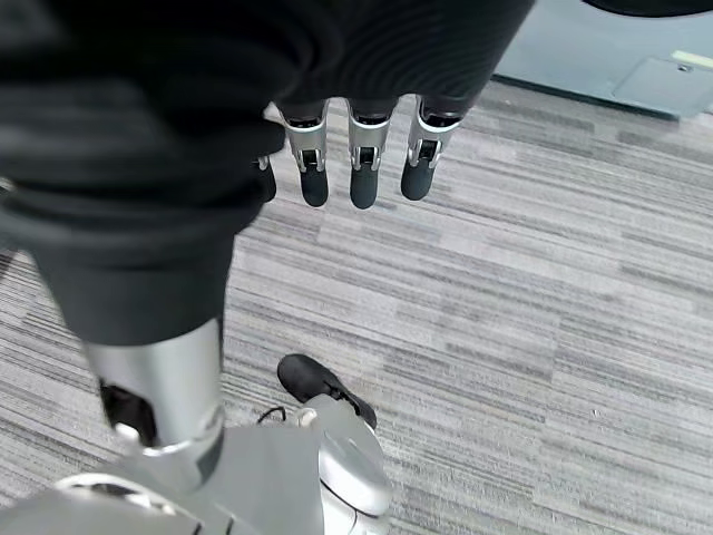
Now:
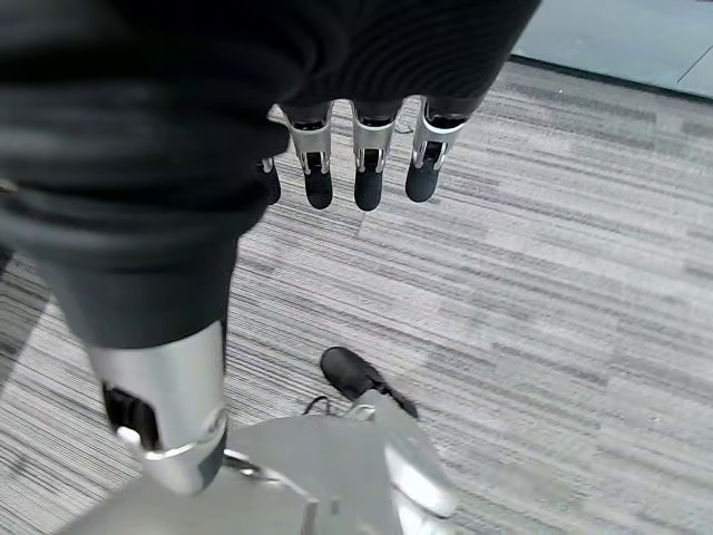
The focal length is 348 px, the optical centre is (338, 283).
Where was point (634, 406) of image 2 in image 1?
[575, 399]
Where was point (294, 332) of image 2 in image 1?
[250, 340]
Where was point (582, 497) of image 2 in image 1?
[529, 489]
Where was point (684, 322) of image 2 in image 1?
[620, 319]
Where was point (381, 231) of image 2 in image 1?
[339, 236]
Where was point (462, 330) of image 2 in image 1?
[418, 332]
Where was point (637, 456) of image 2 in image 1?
[579, 446]
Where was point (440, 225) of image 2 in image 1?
[396, 230]
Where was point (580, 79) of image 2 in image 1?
[525, 89]
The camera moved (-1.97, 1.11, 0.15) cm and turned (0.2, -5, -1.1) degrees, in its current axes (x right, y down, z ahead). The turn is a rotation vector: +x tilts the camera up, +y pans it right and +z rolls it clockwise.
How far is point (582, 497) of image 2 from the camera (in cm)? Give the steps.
In image 1: (529, 489)
Lens distortion: small
With the camera's turn undone = (529, 489) rotated by (-0.2, 5, 1.1) degrees = (567, 506)
Disparity in x = 567 − 582 = -15 px
Pixels from centre = 567 − 338 = 229 px
Depth = (focal length × move right − pixels from centre × move ahead) / disparity = (348 × (-1.97) − 229 × 0.15) / (-15) = (-685.56 − 34.35) / (-15) = -719.91 / (-15) = 48.0 cm
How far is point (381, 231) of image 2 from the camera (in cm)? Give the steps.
In image 1: (339, 236)
Lens distortion: small
With the camera's turn undone = (339, 236) rotated by (-0.2, 5, 1.1) degrees = (370, 237)
Disparity in x = 370 − 381 = -11 px
Pixels from centre = 370 − 338 = 32 px
Depth = (focal length × move right − pixels from centre × move ahead) / disparity = (348 × (-1.97) − 32 × 0.15) / (-11) = (-685.56 − 4.8) / (-11) = -690.36 / (-11) = 62.8 cm
